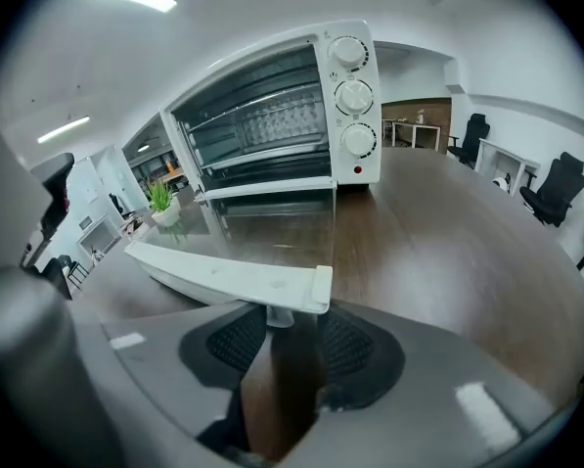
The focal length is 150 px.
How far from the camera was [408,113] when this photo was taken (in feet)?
9.368

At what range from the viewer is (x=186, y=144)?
25.8 centimetres

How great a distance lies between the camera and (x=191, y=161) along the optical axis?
0.922ft

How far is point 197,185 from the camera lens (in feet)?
1.047

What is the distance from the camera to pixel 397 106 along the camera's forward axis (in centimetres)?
311.5

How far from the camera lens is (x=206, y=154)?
1.046 feet

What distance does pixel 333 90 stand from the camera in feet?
0.501
